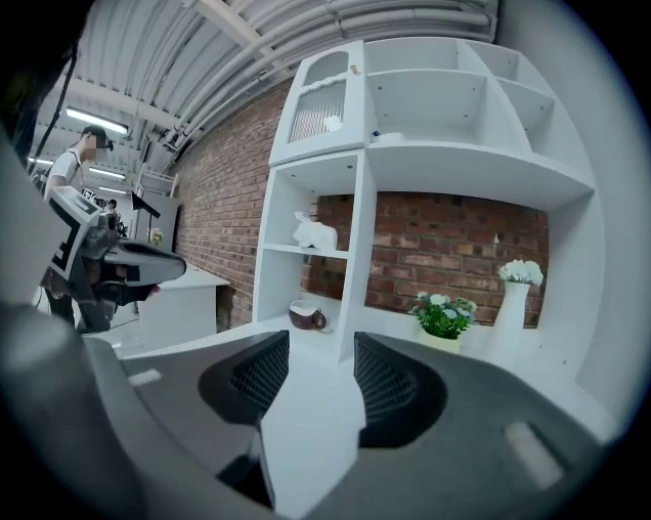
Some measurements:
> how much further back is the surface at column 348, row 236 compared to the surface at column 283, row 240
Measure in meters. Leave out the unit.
0.137
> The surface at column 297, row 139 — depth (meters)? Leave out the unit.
0.381
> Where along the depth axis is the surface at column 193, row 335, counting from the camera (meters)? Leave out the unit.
0.712
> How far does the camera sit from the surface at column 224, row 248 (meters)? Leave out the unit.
1.016
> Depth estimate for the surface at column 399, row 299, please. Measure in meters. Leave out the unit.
0.546
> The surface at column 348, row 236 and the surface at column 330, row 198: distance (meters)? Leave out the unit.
0.202
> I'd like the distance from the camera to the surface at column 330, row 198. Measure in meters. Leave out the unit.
0.669
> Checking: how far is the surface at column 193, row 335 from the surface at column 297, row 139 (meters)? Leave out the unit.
1.129
